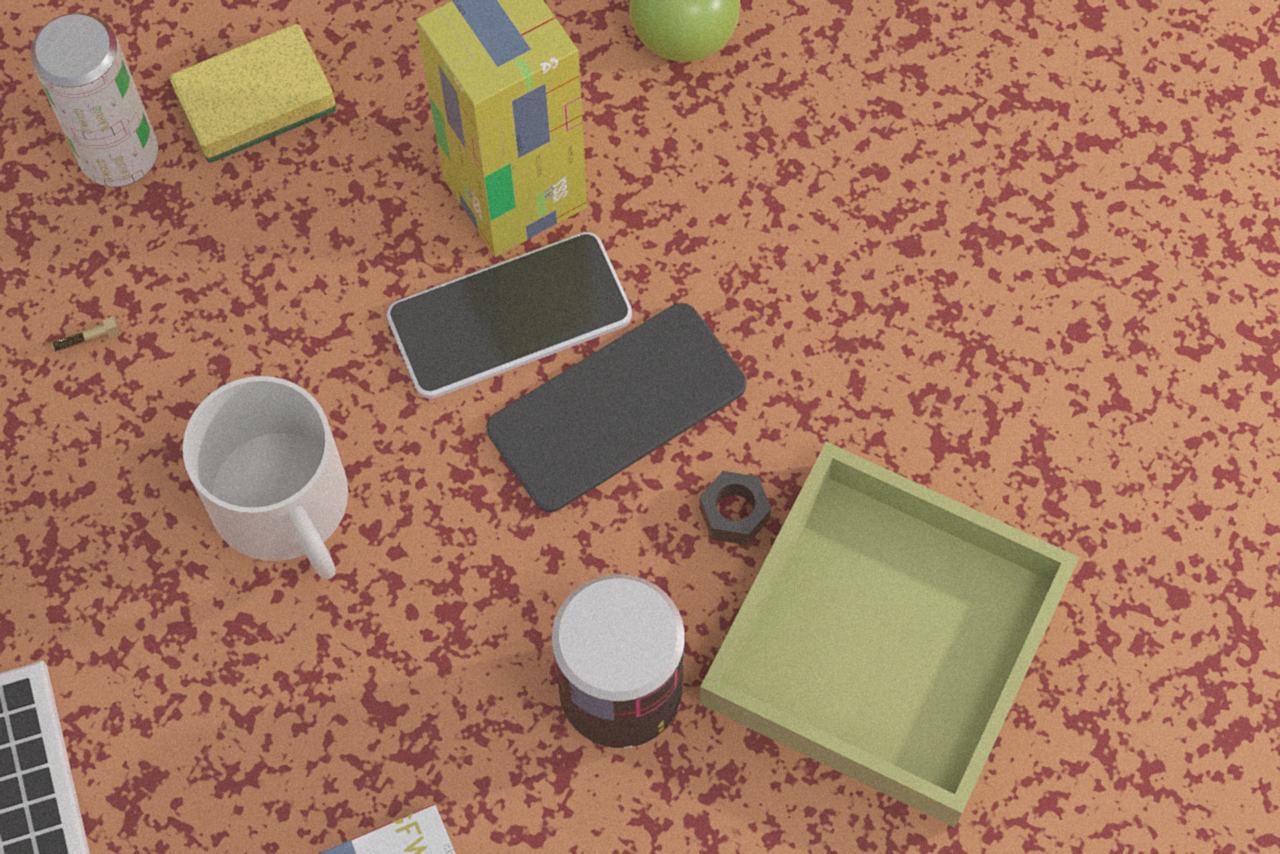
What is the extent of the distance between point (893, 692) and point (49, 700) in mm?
504

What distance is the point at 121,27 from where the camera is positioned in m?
1.574

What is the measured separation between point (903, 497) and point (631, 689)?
235 millimetres

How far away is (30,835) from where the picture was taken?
4.410ft

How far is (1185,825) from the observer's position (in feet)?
4.450

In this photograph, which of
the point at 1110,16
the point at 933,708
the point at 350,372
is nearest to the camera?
the point at 933,708

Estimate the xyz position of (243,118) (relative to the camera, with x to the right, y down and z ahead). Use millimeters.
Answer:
(-260, -202, 1516)

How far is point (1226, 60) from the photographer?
1558 mm

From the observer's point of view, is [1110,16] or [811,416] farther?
[1110,16]

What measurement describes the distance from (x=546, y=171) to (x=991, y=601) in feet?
1.254

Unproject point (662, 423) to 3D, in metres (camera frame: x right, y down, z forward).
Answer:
(0.014, -0.002, 1.449)

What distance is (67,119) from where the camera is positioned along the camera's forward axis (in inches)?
56.94

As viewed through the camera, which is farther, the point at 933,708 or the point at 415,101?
the point at 415,101

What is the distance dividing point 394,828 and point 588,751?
0.126m

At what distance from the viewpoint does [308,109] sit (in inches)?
60.18

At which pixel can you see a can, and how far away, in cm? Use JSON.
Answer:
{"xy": [619, 660], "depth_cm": 128.3}

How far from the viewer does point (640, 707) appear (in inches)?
51.13

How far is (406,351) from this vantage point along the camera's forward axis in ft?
4.820
